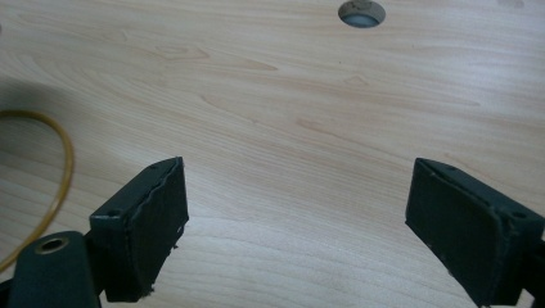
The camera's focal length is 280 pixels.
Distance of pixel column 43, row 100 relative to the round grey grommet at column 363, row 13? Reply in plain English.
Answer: About 339 millimetres apart.
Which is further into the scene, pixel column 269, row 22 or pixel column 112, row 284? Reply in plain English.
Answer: Farther: pixel column 269, row 22
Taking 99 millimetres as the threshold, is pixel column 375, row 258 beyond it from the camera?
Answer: yes
